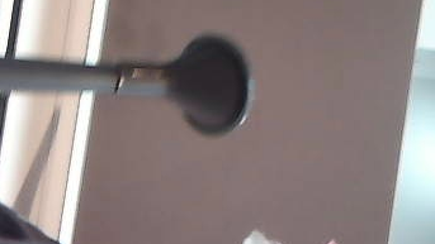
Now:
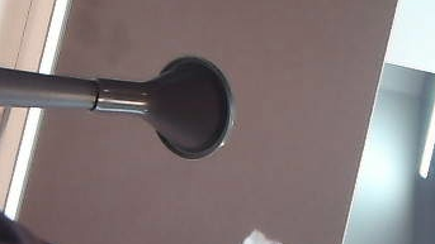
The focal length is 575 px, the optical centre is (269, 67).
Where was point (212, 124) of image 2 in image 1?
[232, 101]
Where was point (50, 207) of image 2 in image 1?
[104, 208]
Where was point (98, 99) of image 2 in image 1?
[119, 82]
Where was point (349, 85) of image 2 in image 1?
[386, 63]
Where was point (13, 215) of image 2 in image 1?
[70, 218]
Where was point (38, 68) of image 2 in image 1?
hidden
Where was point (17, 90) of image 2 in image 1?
[40, 76]
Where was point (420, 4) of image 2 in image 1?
out of view
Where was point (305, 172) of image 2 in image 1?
[349, 155]
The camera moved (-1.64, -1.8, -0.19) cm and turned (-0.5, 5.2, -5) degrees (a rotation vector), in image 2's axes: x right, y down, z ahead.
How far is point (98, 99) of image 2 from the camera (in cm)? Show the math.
Same point in image 1: (119, 82)
Lens distortion: small
Without the rotation = (119, 82) rotated by (0.5, -5.2, 5) degrees = (61, 62)
Shift in x = 61 - 98 = -37 px
Pixels from centre = 61 - 269 = -208 px
Depth = (focal length * move right - pixels from centre * move ahead) / shift = (575 * (-1.64) - (-208) * (-0.19)) / (-37) = (-943 - 39.52) / (-37) = -982.52 / (-37) = 26.6 cm
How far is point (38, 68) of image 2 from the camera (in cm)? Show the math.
Same point in image 1: hidden, so can't triangulate
Depth by eye ~ 60.0 cm
